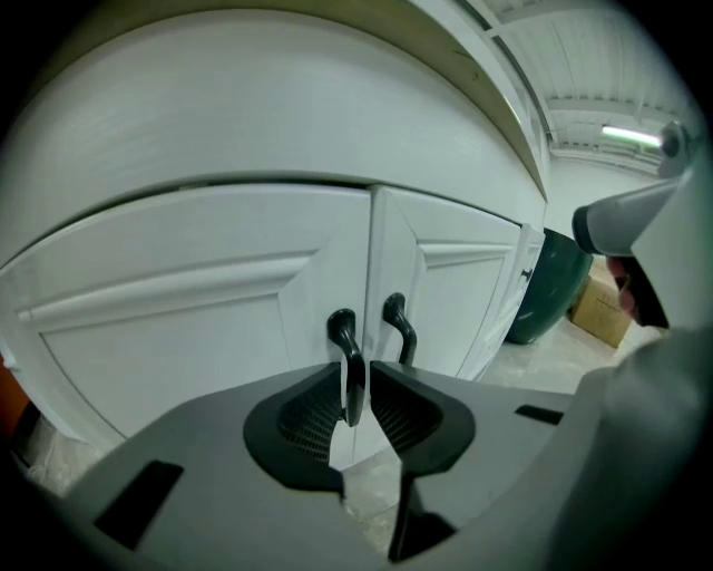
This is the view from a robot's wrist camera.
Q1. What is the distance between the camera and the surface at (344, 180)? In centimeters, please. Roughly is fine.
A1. Around 8 centimeters.

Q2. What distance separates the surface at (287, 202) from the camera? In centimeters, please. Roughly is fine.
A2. Maybe 7 centimeters.

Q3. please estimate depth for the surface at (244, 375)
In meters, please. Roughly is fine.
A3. Depth: 0.09 meters.

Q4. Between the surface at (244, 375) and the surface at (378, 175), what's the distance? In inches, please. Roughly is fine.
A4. Estimated: 6 inches.

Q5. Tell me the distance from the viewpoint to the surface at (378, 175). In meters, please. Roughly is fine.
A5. It's roughly 0.08 meters from the lens.

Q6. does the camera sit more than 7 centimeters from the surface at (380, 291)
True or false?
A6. True

